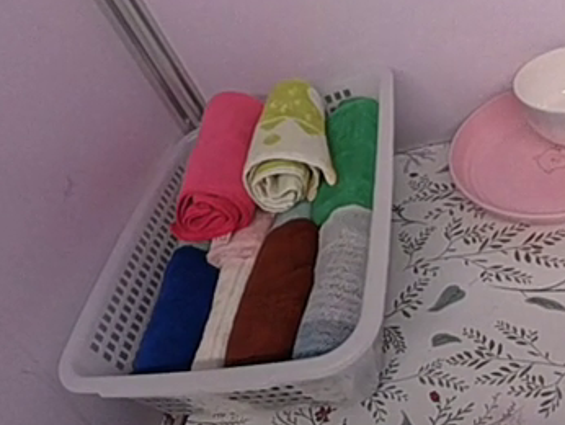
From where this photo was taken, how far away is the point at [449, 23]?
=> 49.6cm.
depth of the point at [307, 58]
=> 56.2cm.
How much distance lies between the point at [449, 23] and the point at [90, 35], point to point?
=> 35.5cm.
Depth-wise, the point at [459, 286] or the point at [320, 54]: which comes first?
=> The point at [459, 286].
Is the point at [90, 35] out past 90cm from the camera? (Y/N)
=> N.
